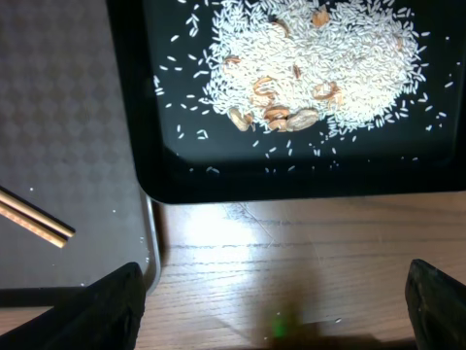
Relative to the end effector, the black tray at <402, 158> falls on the right.
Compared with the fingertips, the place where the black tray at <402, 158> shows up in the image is higher.
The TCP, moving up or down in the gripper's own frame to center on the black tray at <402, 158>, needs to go 3.0 cm down.
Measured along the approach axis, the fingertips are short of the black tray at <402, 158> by 18.2 cm.
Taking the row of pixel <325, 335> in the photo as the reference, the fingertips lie above it.
